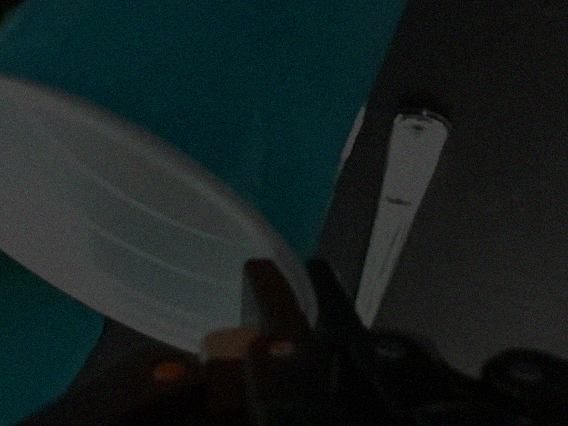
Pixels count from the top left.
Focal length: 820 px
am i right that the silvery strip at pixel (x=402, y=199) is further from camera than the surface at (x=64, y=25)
Yes
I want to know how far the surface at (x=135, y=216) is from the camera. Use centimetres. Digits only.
20.0
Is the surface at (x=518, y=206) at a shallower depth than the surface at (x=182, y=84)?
No
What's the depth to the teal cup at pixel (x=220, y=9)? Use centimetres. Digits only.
15.0
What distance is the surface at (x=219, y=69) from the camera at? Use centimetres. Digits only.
14.4
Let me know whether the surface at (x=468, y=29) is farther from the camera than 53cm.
No
